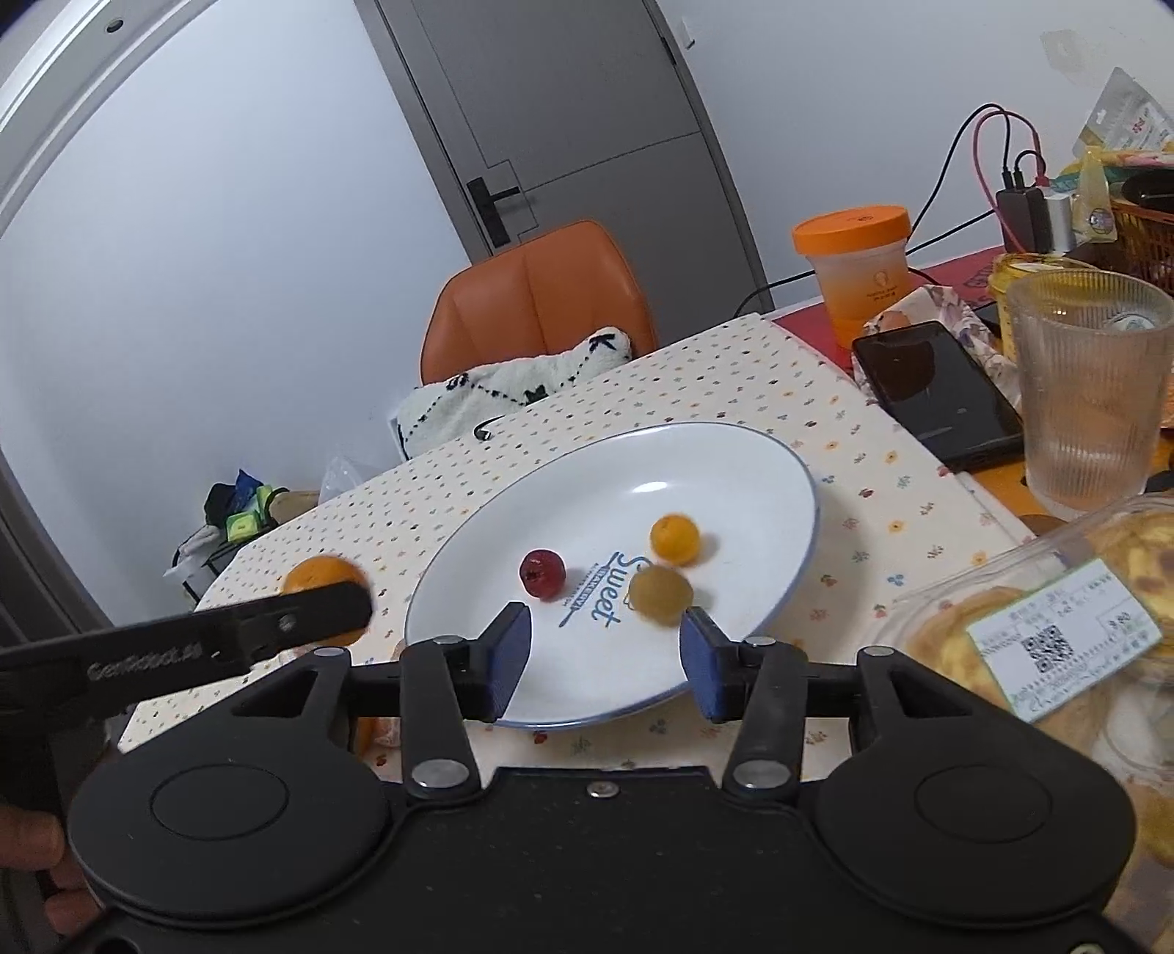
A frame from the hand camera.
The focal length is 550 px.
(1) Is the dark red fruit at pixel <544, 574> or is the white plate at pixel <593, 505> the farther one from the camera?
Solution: The white plate, it's more distant.
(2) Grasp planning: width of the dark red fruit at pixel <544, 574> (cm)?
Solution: Best guess: 2.4 centimetres.
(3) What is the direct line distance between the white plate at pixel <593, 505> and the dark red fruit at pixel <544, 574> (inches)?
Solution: I'd say 2.6 inches.
